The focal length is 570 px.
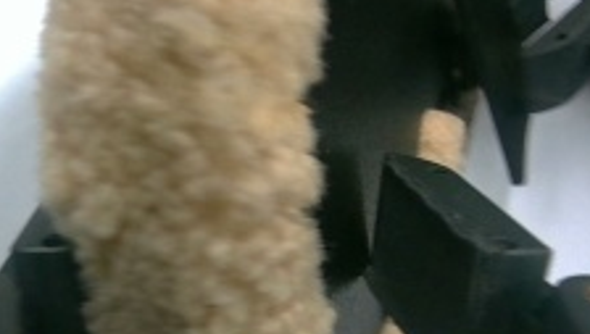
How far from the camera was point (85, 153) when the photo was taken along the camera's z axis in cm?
6.8

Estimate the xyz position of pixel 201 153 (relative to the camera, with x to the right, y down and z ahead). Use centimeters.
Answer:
(-1.1, -0.2, 6.7)

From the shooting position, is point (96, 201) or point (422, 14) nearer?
point (96, 201)

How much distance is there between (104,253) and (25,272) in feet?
0.038

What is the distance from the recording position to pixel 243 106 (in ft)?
0.222

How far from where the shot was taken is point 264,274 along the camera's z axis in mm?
70

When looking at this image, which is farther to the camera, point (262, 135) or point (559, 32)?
point (559, 32)

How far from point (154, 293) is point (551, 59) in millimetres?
147

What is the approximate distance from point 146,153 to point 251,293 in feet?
0.070

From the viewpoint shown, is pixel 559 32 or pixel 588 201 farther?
pixel 588 201

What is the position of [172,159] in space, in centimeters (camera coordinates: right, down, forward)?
(-1.5, -0.1, 6.7)

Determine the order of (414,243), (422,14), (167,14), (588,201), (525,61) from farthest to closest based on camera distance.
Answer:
(588,201), (525,61), (422,14), (414,243), (167,14)

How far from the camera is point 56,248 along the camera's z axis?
0.072 metres

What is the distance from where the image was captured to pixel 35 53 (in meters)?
0.173

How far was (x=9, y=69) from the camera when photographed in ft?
0.543

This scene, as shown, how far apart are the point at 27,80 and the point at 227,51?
0.123 m

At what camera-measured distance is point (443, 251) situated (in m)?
0.083

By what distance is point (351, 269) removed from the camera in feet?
0.345

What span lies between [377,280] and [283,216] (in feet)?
0.135

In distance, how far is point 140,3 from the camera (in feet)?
0.212

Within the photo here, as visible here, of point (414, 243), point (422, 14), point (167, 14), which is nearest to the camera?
point (167, 14)

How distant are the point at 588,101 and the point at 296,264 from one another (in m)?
0.264

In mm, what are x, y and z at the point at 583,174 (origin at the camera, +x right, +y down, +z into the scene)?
(115, 4, 249)
